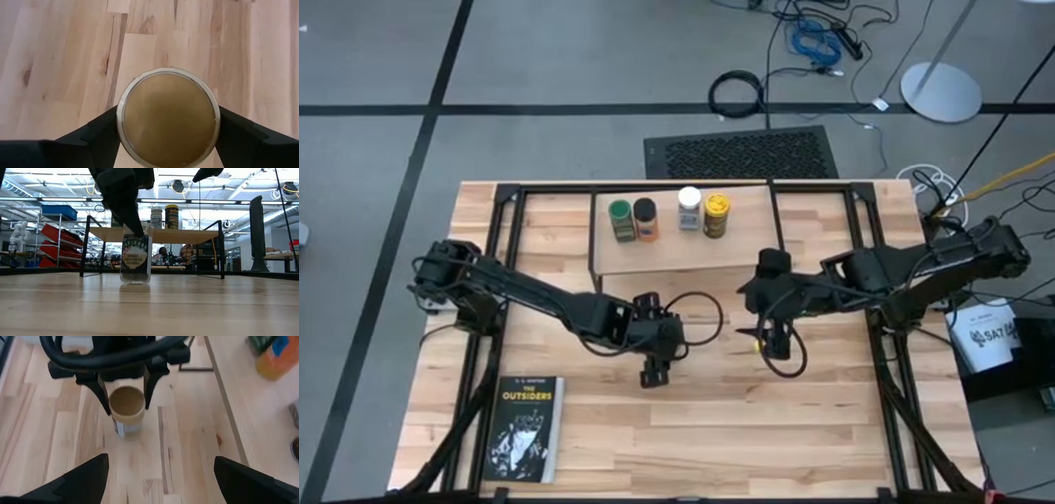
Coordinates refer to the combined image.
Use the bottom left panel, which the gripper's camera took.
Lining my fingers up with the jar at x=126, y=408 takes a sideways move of 4.4cm to the left.
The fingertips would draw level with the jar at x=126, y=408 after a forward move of 17.6cm.
